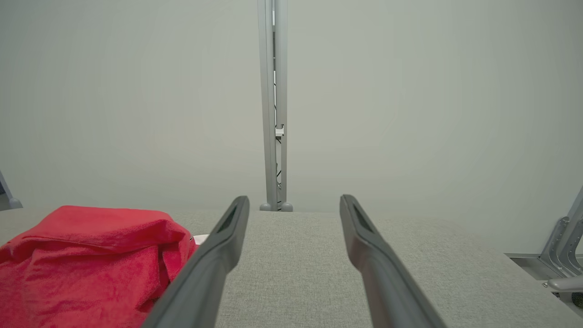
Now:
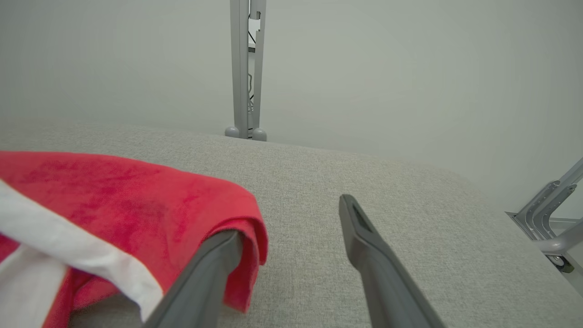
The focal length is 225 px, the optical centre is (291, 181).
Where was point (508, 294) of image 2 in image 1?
[487, 300]
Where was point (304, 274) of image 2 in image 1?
[336, 292]
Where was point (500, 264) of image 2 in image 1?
[481, 282]
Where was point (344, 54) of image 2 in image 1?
[346, 141]
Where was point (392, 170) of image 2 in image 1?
[394, 223]
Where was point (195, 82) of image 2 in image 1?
[237, 173]
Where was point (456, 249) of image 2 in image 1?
[444, 274]
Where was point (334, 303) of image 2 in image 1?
[357, 307]
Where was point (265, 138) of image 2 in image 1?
[291, 209]
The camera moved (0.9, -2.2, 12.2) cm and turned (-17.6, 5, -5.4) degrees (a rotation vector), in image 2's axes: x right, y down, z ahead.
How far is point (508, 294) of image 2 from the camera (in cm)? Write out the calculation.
Match in image 1: (487, 300)
Lens distortion: too large to triangulate
Estimated depth ~ 18.2 cm
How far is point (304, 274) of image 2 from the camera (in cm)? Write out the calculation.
Match in image 1: (336, 292)
Lens distortion: small
Corrected for the turn = (336, 292) rotated by (17.6, -5, 5.4) degrees = (306, 217)
Shift in y = 217 - 274 = -57 px
Pixels from centre = 217 - 181 = 36 px
Depth = (focal length * move down - pixels from centre * move ahead) / shift = (225 * (-2.2) - 36 * 12.2) / (-57) = (-495 - 439.2) / (-57) = -934.2 / (-57) = 16.4 cm
